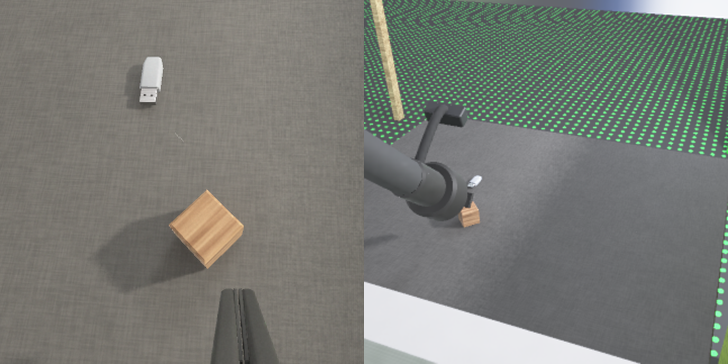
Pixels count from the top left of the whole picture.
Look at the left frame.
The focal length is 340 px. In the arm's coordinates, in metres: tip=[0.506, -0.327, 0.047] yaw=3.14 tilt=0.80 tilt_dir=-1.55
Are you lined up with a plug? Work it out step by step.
Plug: at (151, 81)
Spot straight below the gripper: (233, 295)
Error right in the image ≈ -0.057 m
Error up in the image ≈ 0.153 m
Image right, in the arm's axes = (cos(yaw), sin(yaw)) = (cos(3.14), sin(3.14)) = (-1.000, 0.002)
Image up, in the arm's axes = (-sin(yaw), cos(yaw)) = (-0.002, -1.000)
Move = error right × image right + error up × image up = -0.057 × (-1.000, 0.002) + 0.153 × (-0.002, -1.000) = (0.057, -0.153) m
New position = tip + move = (0.506, -0.327) + (0.057, -0.153) = (0.563, -0.480) m
Length of the move = √(0.057² + (-0.153)²) = 0.163 m
Lined up (within 0.02 m)? 0.163 ≥ 0.02, so no
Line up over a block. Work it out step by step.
Block: at (206, 228)
Spot straight below the gripper: (233, 295)
Error right in the image ≈ -0.014 m
Error up in the image ≈ 0.035 m
Image right, in the arm's axes = (cos(yaw), sin(yaw)) = (cos(3.14), sin(3.14)) = (-1.000, 0.002)
Image up, in the arm's axes = (-sin(yaw), cos(yaw)) = (-0.002, -1.000)
Move = error right × image right + error up × image up = -0.014 × (-1.000, 0.002) + 0.035 × (-0.002, -1.000) = (0.014, -0.035) m
New position = tip + move = (0.506, -0.327) + (0.014, -0.035) = (0.520, -0.362) m
Length of the move = √(0.014² + (-0.035)²) = 0.038 m
Lined up before the move (within 0.02 m)? 0.038 ≥ 0.02, so no
